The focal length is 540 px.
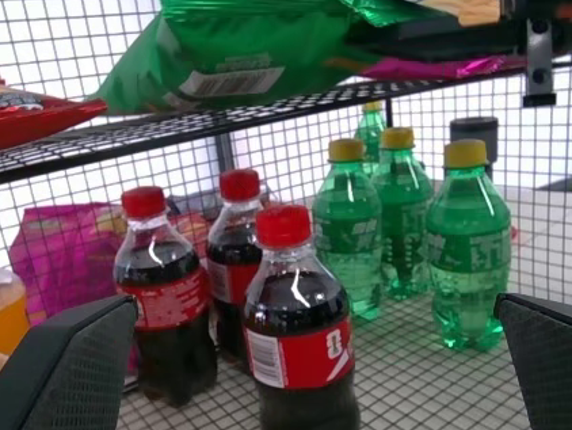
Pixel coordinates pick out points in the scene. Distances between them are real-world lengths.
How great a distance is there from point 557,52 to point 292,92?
0.12 meters

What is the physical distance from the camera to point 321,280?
283mm

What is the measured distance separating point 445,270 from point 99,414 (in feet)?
1.12

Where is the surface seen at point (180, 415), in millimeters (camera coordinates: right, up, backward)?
(-73, -140, -357)

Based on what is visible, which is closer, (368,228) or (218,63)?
(218,63)

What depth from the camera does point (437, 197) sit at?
1.315 ft

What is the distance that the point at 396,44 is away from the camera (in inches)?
9.40

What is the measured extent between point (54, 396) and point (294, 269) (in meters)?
0.22

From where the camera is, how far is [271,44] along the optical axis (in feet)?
0.74

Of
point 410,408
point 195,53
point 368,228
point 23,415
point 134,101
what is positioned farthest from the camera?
point 368,228

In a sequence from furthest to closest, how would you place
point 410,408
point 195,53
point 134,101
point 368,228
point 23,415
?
point 368,228 → point 410,408 → point 134,101 → point 195,53 → point 23,415

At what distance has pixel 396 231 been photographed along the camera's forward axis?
1.539ft

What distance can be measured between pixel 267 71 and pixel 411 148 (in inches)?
10.77

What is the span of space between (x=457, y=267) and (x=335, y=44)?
0.21 m

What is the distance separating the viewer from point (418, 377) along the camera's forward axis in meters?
0.38

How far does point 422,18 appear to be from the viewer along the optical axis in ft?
0.79

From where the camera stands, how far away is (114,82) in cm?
26.8

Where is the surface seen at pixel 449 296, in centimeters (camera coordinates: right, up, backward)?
(12.0, -6.1, -39.2)

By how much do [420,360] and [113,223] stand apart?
29.5 cm

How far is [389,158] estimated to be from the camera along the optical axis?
0.48m

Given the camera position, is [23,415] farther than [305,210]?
No

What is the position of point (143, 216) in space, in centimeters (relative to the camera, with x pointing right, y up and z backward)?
(-9.3, -0.1, -34.3)

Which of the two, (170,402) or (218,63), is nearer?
(218,63)
